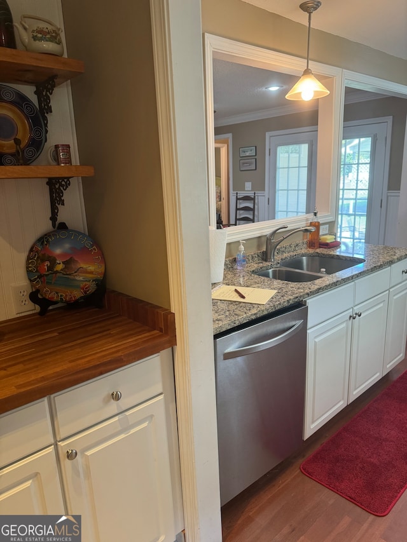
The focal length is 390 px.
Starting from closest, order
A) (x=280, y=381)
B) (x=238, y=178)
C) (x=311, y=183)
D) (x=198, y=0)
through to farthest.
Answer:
(x=198, y=0) < (x=280, y=381) < (x=311, y=183) < (x=238, y=178)

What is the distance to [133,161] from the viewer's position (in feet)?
4.20

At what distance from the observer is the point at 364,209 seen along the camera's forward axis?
4.77 metres

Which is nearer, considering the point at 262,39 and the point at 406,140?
the point at 262,39

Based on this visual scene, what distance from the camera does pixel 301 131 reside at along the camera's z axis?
17.6 ft

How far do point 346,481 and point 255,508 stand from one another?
47 cm

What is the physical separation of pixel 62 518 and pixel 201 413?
1.67 ft

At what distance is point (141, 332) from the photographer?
1.30 meters

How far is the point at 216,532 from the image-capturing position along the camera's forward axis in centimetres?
150

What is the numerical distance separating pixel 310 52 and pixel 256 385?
2.11m

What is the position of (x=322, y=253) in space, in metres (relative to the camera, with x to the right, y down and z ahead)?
(0.80, -0.12, 2.61)

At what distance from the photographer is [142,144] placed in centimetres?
122

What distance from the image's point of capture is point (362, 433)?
2195mm

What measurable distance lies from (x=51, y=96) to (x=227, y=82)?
9.10ft

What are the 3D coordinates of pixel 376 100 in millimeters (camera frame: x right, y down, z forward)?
(1980, -1954, 4426)

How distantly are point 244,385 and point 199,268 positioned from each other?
0.60 meters

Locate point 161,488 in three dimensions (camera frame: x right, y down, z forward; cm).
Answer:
(-15, 76, 135)

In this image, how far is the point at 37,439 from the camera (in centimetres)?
103

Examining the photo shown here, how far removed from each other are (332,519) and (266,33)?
2.46 meters

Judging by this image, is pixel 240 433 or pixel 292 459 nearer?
pixel 240 433

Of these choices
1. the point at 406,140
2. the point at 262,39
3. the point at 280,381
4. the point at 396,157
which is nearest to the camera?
the point at 280,381

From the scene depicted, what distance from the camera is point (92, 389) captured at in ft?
3.67

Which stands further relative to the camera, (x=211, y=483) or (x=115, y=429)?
(x=211, y=483)
